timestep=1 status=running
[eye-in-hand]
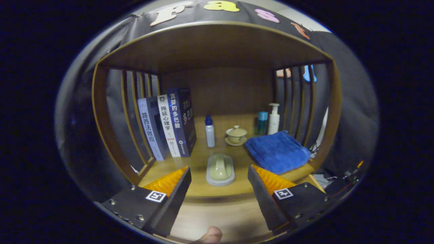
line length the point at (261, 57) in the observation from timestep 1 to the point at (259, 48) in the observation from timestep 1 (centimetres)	8.4
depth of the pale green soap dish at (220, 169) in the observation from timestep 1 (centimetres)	24.9
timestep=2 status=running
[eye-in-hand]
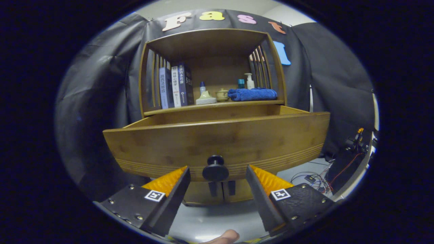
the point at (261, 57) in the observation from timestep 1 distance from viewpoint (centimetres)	26.4
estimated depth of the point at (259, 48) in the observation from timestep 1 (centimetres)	19.2
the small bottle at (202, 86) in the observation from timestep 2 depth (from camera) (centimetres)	57.9
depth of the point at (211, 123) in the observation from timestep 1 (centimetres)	41.0
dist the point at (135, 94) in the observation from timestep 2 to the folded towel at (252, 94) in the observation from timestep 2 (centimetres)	74.1
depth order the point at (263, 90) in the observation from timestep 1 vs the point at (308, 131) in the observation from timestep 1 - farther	point at (263, 90) in the observation from timestep 1
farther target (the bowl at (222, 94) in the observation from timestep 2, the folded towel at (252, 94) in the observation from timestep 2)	bowl
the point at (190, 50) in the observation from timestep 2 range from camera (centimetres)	46.4
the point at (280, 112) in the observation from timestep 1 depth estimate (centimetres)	45.5
